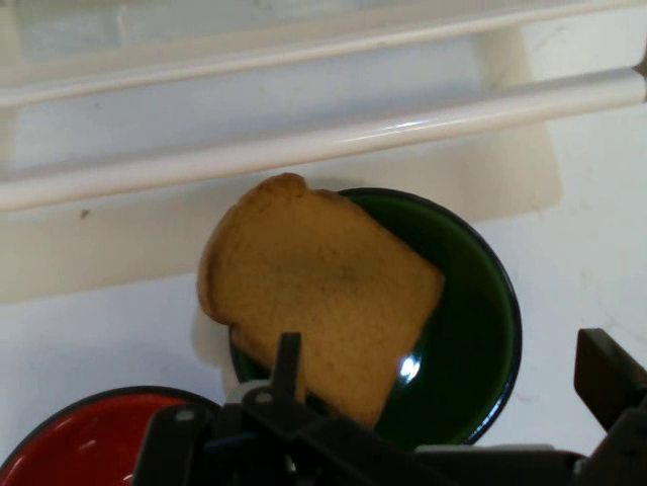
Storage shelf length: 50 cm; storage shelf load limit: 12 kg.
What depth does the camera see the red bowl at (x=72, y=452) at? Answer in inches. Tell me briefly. Approximately 12.8 in.
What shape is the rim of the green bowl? Round
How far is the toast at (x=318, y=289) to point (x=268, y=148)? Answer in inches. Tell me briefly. About 3.4 in, straight-line.
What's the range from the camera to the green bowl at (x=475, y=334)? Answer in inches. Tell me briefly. 13.3 in.
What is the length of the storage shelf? The storage shelf is 50 cm long.
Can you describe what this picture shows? A slice of bread or toast rests in a green bowl on a white surface, with part of a red bowl, a white bar and a dark gripper also in view.
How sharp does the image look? The image looks a little soft and grainy.
